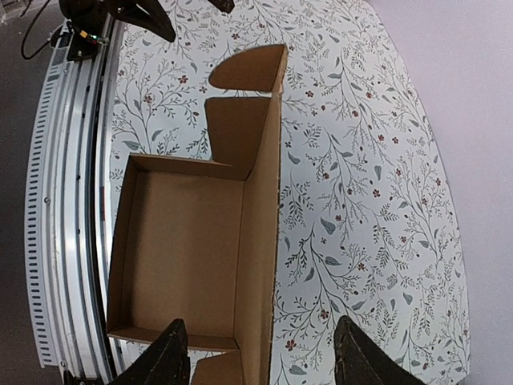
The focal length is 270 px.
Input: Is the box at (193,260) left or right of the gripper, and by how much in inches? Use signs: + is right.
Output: -3.8
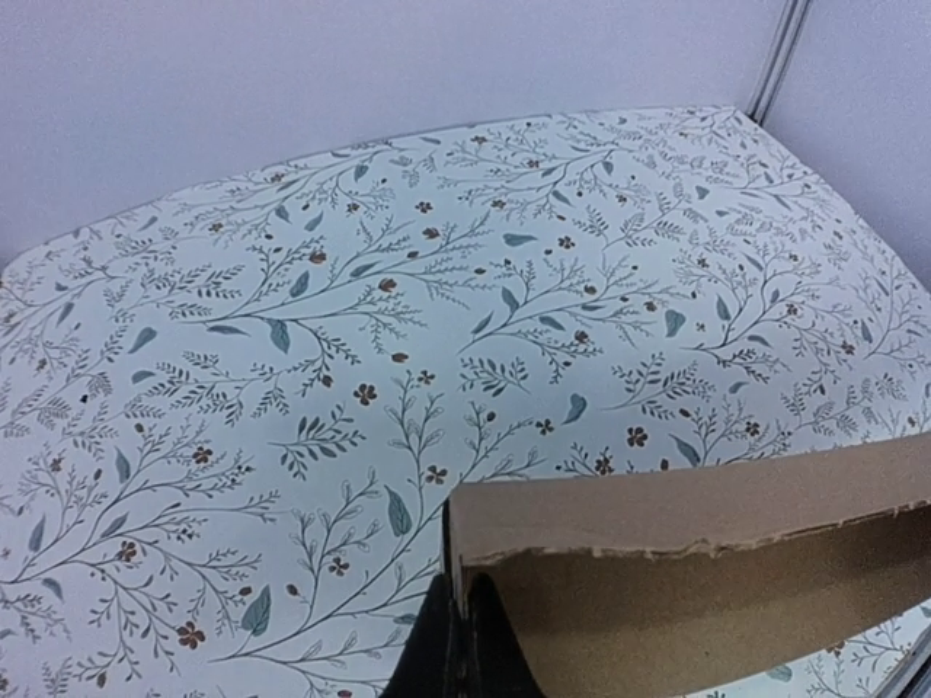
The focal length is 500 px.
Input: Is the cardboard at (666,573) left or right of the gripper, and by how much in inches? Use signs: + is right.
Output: +2.2
